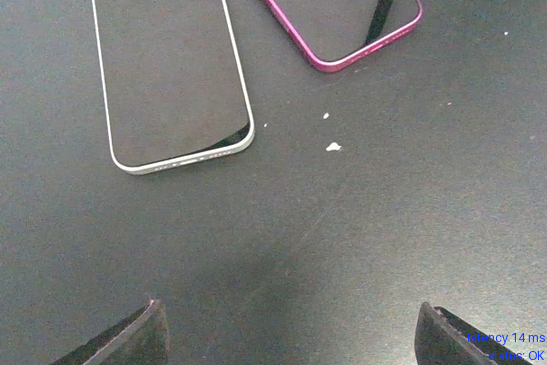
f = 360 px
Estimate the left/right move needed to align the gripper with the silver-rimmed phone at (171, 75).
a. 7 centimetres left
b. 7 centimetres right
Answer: a
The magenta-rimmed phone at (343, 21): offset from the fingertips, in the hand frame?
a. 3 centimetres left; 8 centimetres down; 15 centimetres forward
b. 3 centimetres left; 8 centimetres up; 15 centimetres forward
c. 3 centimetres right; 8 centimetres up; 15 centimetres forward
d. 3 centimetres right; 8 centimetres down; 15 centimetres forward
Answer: c
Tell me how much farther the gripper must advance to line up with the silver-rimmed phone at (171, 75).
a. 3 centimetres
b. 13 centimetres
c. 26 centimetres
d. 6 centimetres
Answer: b
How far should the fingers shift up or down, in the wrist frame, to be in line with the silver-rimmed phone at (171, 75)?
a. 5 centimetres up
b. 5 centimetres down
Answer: a
